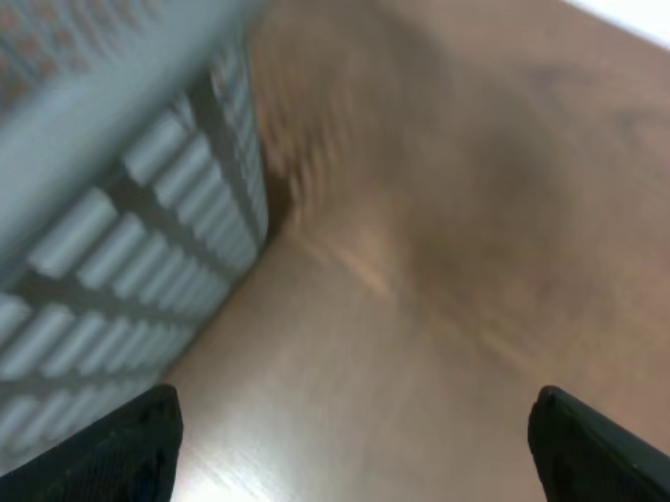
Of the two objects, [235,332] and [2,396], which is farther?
[235,332]

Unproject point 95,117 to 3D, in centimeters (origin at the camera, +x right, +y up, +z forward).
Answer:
(-5.7, 3.2, 11.0)

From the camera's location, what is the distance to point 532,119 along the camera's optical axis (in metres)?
0.399

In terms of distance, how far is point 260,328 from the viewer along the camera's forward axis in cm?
35.5

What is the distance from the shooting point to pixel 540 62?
41.4 centimetres

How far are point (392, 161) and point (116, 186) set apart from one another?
288 millimetres

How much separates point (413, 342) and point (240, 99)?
240 millimetres

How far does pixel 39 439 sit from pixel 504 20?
478 millimetres

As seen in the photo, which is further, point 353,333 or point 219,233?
point 353,333

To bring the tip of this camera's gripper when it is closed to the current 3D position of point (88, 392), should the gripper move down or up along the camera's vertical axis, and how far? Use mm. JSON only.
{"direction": "down", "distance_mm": 31}

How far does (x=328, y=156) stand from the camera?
15.53 inches

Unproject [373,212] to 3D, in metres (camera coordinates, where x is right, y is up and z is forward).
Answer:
(0.032, 0.032, 0.380)

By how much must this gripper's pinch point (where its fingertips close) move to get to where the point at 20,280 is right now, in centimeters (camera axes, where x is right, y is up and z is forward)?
(-8.6, 2.6, 2.8)

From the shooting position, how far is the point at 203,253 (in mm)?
231

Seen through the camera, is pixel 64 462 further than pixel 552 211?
No

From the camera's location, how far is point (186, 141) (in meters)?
0.152

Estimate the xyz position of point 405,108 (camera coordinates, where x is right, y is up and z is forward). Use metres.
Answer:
(0.064, 0.129, 0.406)

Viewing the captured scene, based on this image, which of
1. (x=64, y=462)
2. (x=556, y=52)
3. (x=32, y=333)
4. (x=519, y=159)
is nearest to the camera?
(x=64, y=462)

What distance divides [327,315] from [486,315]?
0.125 metres

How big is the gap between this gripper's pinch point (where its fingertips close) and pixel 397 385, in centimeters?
25.9

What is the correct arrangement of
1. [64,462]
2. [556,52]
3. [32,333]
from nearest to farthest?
[64,462], [32,333], [556,52]

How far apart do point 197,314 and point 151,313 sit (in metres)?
0.073

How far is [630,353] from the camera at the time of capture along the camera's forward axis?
34.2 centimetres

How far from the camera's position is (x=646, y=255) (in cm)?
36.2

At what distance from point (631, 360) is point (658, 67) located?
0.276 m

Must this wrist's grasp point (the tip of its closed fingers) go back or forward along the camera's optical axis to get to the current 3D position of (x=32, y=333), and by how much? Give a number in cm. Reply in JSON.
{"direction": "forward", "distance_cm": 4.8}

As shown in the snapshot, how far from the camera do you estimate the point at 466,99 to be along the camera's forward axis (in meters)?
0.406
